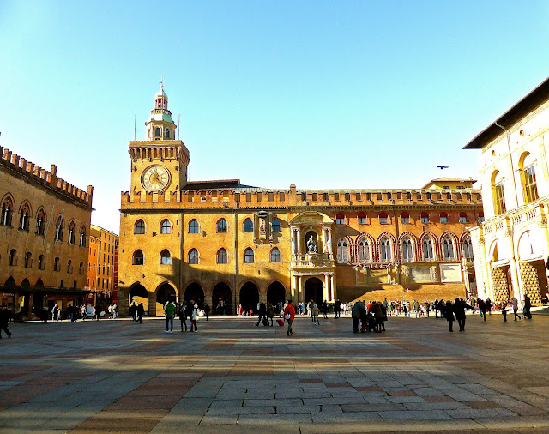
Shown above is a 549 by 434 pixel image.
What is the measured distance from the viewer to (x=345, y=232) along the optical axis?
1725 inches

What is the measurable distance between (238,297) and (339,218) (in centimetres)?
1293

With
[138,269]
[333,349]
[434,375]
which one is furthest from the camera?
[138,269]

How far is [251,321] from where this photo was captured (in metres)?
28.9

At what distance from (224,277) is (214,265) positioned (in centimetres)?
153

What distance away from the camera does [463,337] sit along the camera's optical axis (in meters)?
13.9

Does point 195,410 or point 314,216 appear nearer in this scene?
point 195,410

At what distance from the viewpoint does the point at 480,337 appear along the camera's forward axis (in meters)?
13.8

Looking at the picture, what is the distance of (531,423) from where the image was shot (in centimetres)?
456

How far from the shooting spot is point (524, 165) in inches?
1089

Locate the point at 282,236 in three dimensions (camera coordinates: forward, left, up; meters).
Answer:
(43.31, -0.82, -1.95)

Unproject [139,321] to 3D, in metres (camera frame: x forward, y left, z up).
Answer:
(27.59, 8.68, -6.70)

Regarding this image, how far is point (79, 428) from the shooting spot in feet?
15.3

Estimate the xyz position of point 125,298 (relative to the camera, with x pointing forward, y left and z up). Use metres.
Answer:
(41.56, 14.41, -7.85)

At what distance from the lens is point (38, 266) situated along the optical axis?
3528 cm

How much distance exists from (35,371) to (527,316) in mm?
22952

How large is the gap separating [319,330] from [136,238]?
2905cm

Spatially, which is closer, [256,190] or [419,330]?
[419,330]

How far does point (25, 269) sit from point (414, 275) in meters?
34.9

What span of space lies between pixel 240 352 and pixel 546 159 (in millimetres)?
22801

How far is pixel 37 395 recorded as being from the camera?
6230 millimetres

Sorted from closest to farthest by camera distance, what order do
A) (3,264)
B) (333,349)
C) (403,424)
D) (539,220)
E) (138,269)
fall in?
(403,424) → (333,349) → (539,220) → (3,264) → (138,269)

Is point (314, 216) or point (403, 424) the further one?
point (314, 216)
